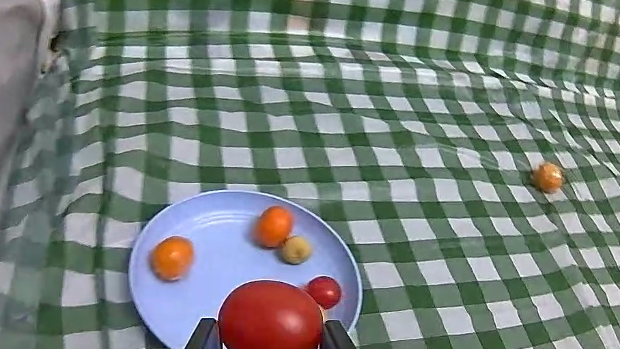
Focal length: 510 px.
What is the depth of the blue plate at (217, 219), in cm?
45.0
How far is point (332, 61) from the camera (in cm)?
71.7
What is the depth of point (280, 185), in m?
0.540
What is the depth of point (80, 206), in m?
0.444
